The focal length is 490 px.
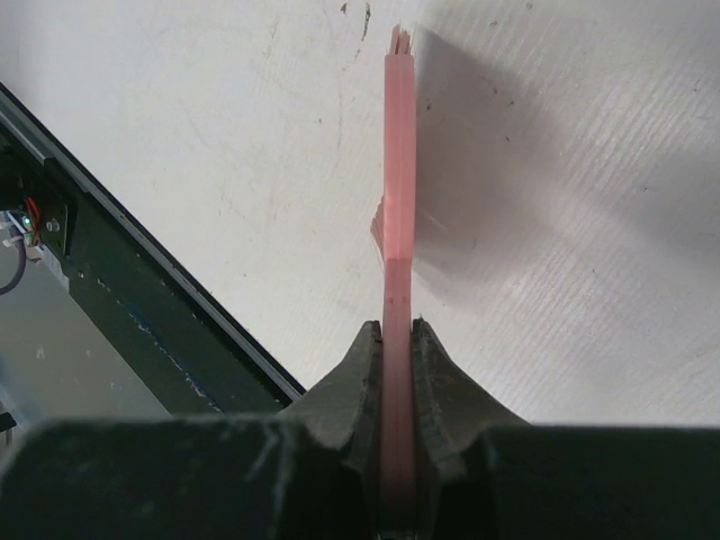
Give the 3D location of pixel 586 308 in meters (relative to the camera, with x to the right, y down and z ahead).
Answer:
(0.104, 0.018, 0.216)

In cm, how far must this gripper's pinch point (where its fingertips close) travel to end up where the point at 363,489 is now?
10.1

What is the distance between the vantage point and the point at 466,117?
0.751ft

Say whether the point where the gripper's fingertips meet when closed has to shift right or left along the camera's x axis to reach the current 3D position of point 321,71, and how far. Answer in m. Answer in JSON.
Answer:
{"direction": "left", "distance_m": 0.032}

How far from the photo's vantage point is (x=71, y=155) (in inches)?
18.85

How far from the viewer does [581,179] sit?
8.04 inches

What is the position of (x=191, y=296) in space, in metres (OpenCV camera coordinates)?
(-0.143, 0.022, 0.425)

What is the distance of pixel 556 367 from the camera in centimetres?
23.2

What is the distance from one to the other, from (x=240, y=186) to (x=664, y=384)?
277 mm

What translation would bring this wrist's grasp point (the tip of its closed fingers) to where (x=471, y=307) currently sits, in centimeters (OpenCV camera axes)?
(4.8, 0.3, 10.4)

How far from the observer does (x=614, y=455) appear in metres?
0.03

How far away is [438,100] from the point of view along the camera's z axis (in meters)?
0.23

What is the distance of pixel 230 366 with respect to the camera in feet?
1.34

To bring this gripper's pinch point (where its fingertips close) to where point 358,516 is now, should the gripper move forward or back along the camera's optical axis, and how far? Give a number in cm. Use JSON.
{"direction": "back", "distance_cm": 9.0}

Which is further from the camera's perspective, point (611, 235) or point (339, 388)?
point (611, 235)

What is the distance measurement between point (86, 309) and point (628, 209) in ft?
1.73

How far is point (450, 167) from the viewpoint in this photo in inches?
9.45

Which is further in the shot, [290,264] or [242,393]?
[242,393]

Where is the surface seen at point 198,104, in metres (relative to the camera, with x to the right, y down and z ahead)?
(-0.111, -0.115, 0.344)

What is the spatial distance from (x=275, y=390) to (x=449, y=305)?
187 mm

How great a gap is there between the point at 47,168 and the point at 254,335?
30.6cm

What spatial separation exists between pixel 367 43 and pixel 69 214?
0.38 metres

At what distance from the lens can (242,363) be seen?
1.304 feet

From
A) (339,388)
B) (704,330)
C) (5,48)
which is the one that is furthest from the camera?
(5,48)

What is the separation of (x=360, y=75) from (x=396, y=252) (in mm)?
160

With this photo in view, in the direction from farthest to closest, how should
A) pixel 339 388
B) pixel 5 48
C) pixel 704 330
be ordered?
pixel 5 48 > pixel 704 330 > pixel 339 388

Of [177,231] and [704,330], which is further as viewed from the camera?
[177,231]
